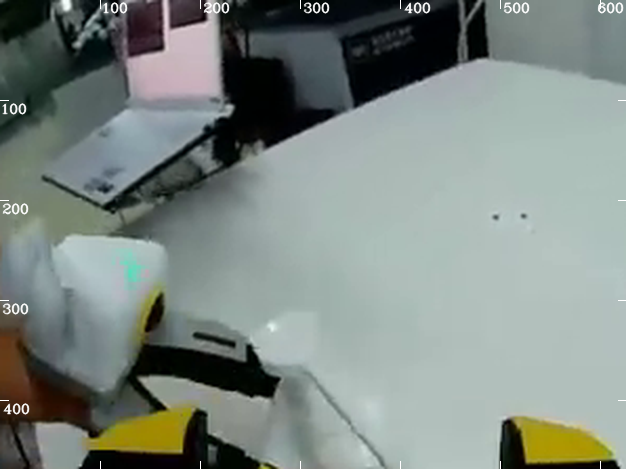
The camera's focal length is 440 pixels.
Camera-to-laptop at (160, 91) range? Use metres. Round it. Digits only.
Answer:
0.76
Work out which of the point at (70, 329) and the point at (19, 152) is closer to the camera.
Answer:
point at (70, 329)
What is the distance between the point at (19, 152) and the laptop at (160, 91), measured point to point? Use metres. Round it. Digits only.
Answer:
3.63
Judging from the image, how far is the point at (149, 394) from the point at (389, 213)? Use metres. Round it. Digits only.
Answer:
0.43
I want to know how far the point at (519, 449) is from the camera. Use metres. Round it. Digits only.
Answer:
0.09
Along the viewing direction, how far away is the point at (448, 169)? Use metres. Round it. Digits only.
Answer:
0.65
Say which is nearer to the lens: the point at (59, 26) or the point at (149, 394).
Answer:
point at (149, 394)
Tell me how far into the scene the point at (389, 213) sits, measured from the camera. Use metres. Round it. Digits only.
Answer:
0.59
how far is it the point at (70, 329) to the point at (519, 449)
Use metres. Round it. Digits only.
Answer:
0.17
